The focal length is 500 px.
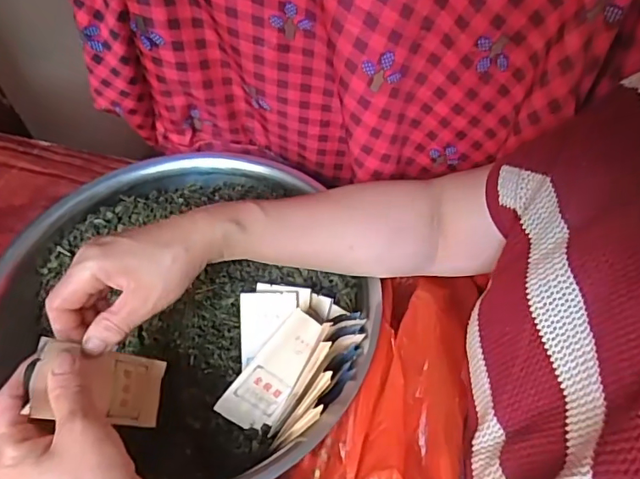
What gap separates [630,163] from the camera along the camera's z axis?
271mm

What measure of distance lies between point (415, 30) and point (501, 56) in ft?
0.23

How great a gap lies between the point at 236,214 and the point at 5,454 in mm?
206

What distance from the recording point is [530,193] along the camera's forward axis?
1.109ft

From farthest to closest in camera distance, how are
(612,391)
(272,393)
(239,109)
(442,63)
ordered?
(239,109) > (272,393) > (442,63) > (612,391)

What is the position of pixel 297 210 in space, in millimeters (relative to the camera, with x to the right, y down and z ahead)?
(-17, -23, 405)

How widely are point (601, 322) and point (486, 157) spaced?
9.18 inches

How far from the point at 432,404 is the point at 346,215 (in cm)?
16.2

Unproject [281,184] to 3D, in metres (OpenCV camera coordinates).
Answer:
(-0.040, -0.058, 0.527)

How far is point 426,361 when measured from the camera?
39.8cm

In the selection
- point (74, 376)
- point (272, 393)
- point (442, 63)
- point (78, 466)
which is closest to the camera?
point (78, 466)

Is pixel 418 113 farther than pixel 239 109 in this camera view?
No

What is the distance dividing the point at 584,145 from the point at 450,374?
20.2 cm

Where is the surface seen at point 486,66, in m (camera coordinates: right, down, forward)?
(0.130, -0.136, 0.387)

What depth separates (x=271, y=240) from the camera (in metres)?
0.40

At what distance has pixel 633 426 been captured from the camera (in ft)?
0.76

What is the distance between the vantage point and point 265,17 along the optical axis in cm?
42.0

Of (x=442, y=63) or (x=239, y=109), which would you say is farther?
(x=239, y=109)

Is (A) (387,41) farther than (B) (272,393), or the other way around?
(B) (272,393)

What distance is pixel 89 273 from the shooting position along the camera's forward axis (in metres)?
0.35

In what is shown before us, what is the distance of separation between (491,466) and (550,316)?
0.354 feet

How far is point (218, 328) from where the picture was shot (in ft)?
1.53

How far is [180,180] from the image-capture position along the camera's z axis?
0.54m
